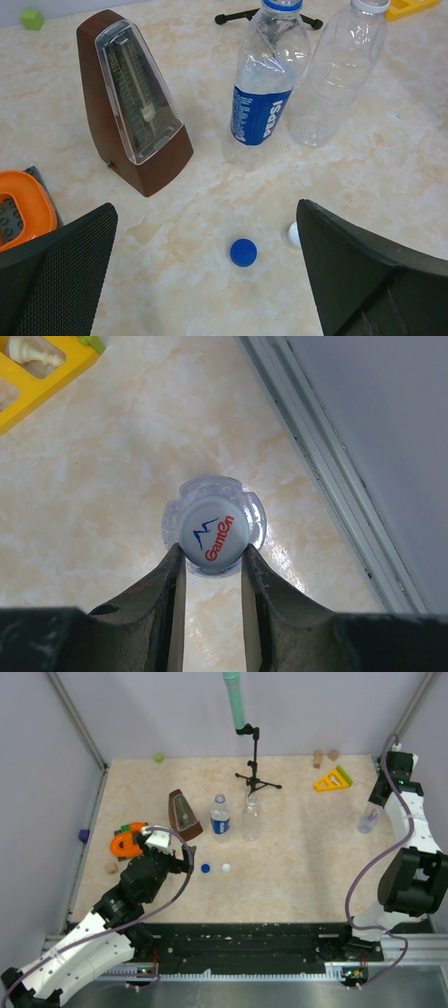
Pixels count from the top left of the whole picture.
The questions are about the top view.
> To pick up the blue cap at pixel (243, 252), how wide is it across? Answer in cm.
3.1
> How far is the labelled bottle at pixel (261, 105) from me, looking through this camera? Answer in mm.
295
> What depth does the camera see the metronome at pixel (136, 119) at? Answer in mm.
302
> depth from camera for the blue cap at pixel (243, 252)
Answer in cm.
33.9
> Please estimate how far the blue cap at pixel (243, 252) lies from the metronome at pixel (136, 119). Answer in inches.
7.3
